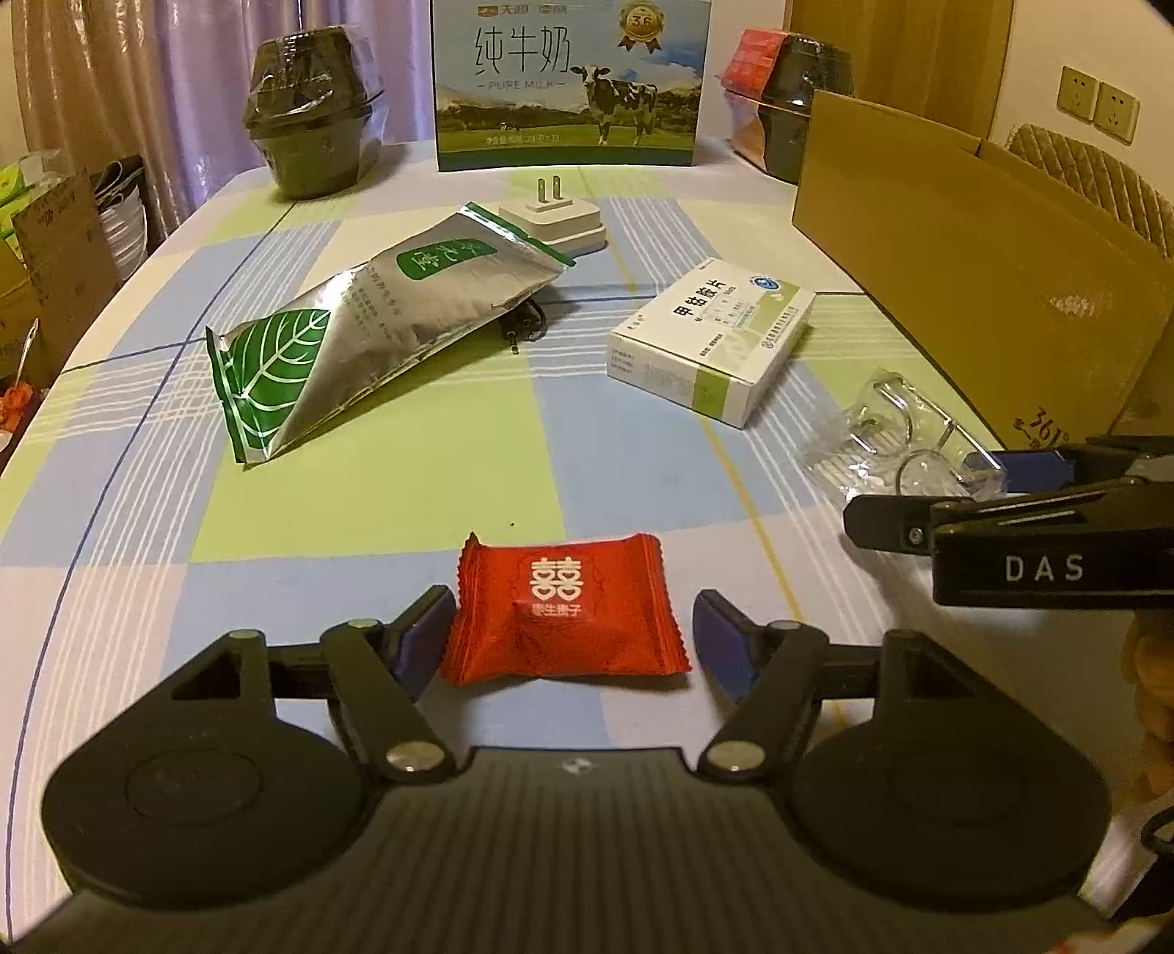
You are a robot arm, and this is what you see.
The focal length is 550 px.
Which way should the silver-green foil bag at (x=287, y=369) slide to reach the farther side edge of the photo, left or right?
right

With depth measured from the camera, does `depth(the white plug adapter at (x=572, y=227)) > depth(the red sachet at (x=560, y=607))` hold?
yes

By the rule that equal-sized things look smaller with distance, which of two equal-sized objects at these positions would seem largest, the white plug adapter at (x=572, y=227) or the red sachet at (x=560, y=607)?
the red sachet

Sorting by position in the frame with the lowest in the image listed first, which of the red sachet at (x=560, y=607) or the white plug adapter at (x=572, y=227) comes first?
the red sachet

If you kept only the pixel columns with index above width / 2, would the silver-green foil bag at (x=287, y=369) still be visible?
no

